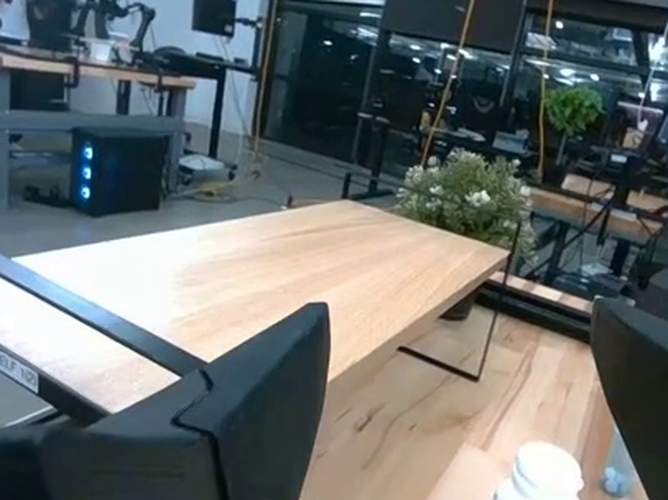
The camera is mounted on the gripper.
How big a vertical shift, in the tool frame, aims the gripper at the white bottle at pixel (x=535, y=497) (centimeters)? Estimate: 19.5cm down.
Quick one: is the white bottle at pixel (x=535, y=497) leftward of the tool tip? nope
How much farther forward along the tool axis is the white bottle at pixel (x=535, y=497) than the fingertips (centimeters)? 14.1cm more.
